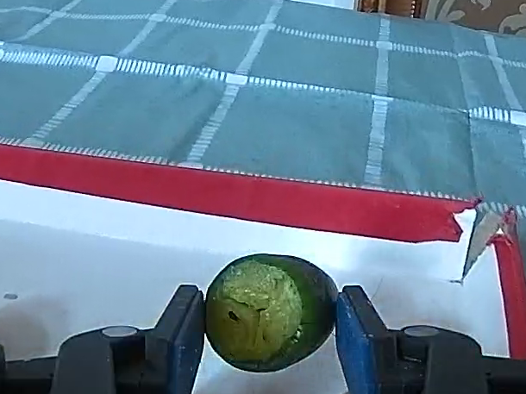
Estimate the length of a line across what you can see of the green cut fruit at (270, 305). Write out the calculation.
Actual size ≈ 2.4 cm
Edges: (267, 371), (273, 255)
Size in the image = √((273 − 267)² + (371 − 255)²) = 116 px
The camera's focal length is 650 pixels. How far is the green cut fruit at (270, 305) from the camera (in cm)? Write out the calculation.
Distance from the camera = focal length × actual size / size in the image = 650 × 2.4 / 116 = 13.4 cm
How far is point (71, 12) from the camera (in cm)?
51.4
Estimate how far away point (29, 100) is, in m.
0.374
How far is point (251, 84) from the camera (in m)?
0.403
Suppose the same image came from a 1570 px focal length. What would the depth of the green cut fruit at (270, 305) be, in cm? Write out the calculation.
Distance from the camera = focal length × actual size / size in the image = 1570 × 2.4 / 116 = 32.5 cm
